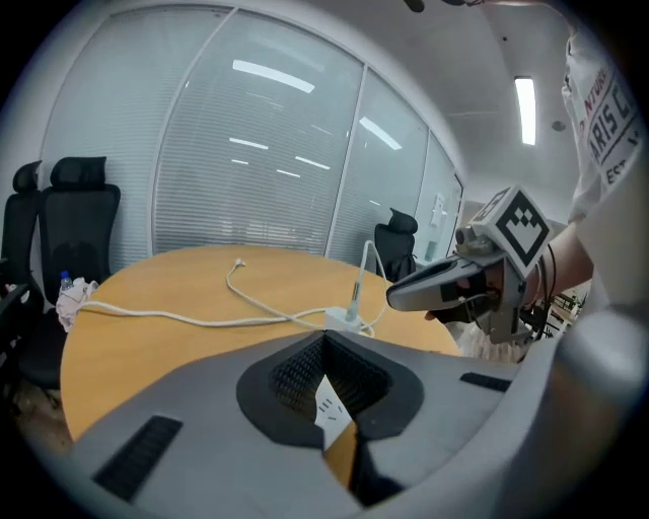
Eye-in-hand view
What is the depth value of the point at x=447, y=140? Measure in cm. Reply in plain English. The distance from the camera to the point at x=447, y=140 is 152.8 centimetres.
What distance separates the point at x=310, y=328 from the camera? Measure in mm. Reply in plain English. Looking through the camera, the point at x=310, y=328 is about 275 millimetres away.
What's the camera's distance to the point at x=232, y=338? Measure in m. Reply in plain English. From the viewpoint of this photo, the point at x=232, y=338 is 0.205 metres away.
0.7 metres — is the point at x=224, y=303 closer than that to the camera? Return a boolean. true
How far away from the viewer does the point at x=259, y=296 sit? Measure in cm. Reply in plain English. The point at x=259, y=296 lies at roughly 34.6 centimetres from the camera.
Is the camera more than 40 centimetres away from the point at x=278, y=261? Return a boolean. true
